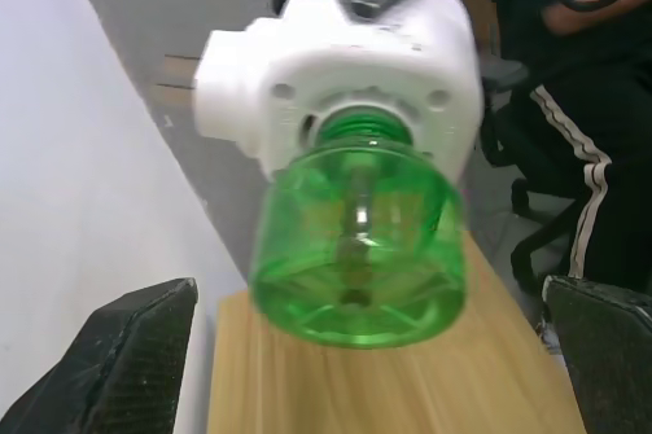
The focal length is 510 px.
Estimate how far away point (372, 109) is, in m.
0.117
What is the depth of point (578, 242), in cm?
94.0
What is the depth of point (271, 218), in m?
0.108
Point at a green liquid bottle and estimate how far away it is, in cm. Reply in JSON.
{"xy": [358, 263], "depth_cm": 9.7}
